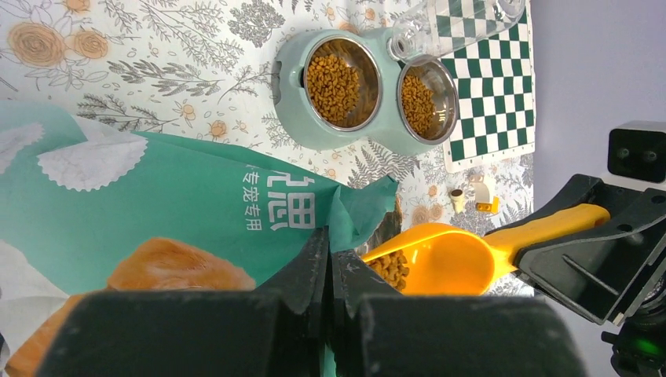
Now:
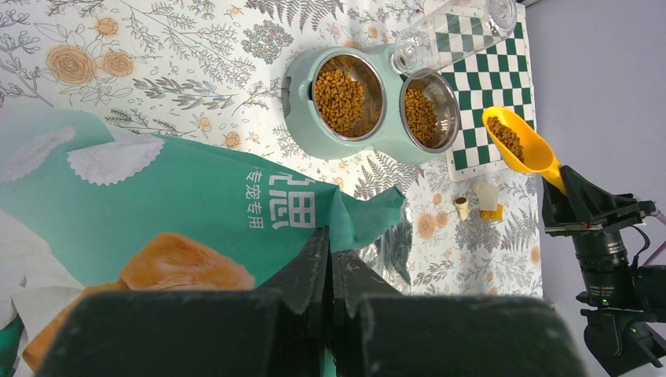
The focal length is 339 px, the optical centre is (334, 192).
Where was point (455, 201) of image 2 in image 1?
[450, 193]
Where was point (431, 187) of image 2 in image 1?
[427, 179]
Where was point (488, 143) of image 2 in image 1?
[487, 133]
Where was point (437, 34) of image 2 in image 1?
[438, 18]
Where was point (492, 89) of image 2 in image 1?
[493, 76]
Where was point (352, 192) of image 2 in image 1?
[345, 184]
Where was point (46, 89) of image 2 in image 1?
[9, 71]
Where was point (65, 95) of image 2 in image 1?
[31, 78]
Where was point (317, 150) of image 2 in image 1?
[309, 140]
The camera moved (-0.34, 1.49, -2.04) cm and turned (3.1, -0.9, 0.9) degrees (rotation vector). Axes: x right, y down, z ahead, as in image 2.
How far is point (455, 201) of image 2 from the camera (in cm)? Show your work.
In image 1: (450, 193)
Lens distortion: small
Corrected for the turn = (450, 193) rotated by (-3.1, 0.9, -0.9) degrees = (456, 210)
Disparity in y = 210 - 201 = 9 px, too small to triangulate
Estimated depth: about 63.8 cm
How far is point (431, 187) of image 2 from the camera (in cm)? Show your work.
In image 1: (427, 179)
Lens distortion: small
Corrected for the turn = (427, 179) rotated by (-3.1, 0.9, -0.9) degrees = (433, 196)
Disparity in y = 196 - 187 = 9 px, too small to triangulate
Estimated depth: about 60.7 cm
